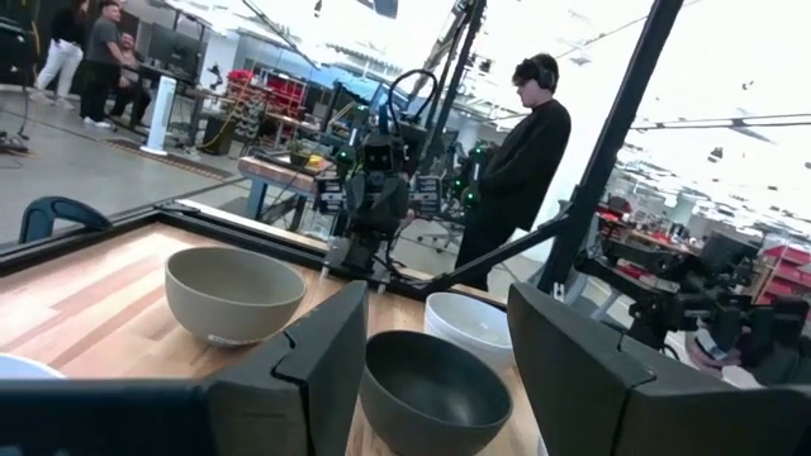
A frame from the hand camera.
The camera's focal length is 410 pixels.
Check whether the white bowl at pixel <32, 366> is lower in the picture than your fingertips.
yes
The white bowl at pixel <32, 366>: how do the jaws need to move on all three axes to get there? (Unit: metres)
left 0.241 m, down 0.108 m, forward 0.109 m
